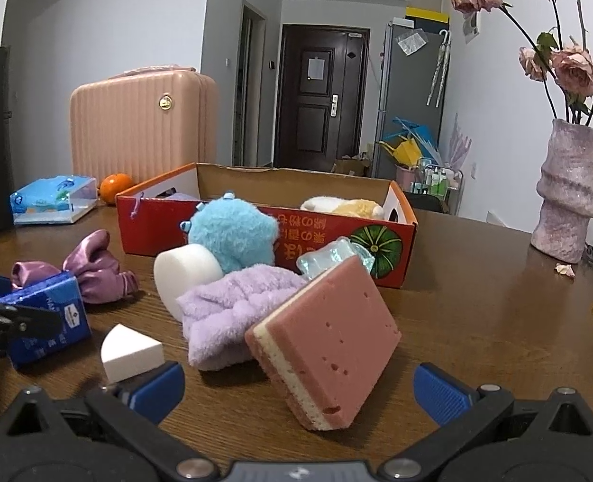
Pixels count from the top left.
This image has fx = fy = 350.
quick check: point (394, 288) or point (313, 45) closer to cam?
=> point (394, 288)
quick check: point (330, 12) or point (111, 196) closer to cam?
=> point (111, 196)
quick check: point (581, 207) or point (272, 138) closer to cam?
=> point (581, 207)
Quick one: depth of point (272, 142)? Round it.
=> about 479 centimeters
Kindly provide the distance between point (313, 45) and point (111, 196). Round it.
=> about 455 centimeters
